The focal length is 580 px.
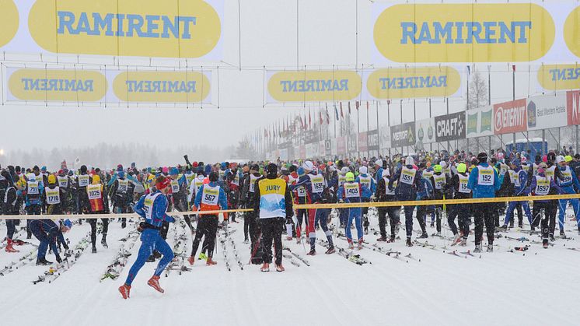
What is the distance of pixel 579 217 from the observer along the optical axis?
47.1ft

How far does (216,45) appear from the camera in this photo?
72.6 ft

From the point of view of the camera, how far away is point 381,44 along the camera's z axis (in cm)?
2267

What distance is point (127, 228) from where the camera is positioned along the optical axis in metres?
19.8

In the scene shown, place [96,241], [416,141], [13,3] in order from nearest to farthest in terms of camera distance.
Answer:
[96,241], [13,3], [416,141]

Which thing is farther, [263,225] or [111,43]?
[111,43]

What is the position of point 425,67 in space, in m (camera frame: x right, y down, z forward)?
(6.29, -4.44, 27.09)

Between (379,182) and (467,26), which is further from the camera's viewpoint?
(467,26)

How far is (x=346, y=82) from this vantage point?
90.5ft

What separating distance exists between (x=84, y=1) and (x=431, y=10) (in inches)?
515

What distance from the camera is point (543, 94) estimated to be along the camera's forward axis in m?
26.4

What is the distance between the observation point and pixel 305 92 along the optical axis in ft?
89.2

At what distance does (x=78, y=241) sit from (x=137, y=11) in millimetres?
9109

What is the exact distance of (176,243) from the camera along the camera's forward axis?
1501 centimetres

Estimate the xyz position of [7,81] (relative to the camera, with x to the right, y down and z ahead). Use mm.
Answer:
(-12292, -3551, 25406)

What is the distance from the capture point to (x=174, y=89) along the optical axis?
26859mm

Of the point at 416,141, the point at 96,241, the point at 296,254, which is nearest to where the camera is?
the point at 296,254

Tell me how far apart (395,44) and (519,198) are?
1082cm

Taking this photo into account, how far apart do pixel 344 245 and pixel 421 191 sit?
8.58 feet

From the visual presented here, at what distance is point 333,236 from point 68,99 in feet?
52.7

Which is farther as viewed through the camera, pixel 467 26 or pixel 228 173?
pixel 467 26

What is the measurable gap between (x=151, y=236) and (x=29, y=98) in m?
20.2

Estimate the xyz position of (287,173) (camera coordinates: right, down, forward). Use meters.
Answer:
(-0.08, 0.30, 16.12)
